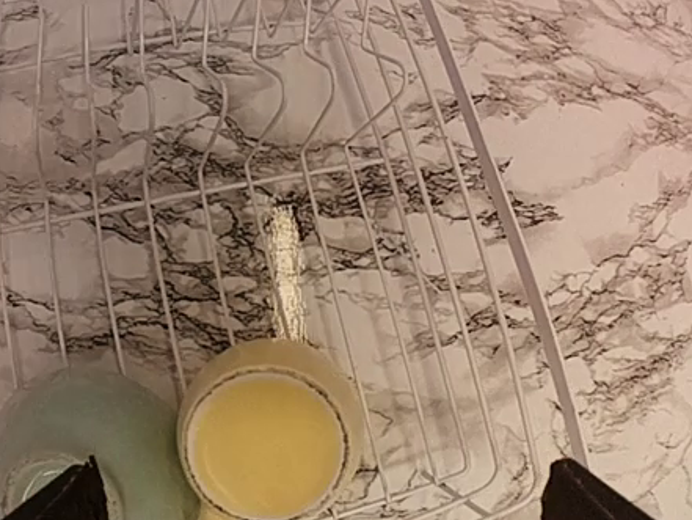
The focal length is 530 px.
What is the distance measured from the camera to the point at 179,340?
289 millimetres

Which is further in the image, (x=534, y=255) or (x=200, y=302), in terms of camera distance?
(x=534, y=255)

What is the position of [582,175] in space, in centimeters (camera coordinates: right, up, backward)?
(18.7, 6.4, -38.6)

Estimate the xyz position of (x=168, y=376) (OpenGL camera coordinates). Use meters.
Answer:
(-0.099, -0.066, -0.283)

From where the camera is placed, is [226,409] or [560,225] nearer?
[226,409]

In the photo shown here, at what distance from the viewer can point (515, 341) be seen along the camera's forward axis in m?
0.339

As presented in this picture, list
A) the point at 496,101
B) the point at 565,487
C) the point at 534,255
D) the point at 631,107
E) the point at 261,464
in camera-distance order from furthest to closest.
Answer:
1. the point at 631,107
2. the point at 496,101
3. the point at 534,255
4. the point at 261,464
5. the point at 565,487

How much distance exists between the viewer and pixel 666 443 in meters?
0.351

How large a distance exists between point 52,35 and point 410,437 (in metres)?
0.360

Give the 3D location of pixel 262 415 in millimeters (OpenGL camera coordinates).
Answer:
(-27, -52, -169)

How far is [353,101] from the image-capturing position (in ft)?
1.153

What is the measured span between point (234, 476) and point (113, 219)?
19.2cm

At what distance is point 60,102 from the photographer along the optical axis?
301mm

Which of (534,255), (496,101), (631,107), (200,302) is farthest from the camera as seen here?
(631,107)

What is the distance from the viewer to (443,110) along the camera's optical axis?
36.7 centimetres

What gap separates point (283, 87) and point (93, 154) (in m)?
0.132

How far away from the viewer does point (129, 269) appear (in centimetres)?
29.0

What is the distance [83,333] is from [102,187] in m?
0.089

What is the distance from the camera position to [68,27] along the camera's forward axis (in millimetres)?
314

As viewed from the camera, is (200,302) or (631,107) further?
(631,107)

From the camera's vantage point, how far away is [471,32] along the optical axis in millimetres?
393

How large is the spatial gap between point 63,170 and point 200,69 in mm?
113

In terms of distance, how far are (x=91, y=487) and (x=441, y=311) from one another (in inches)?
10.43
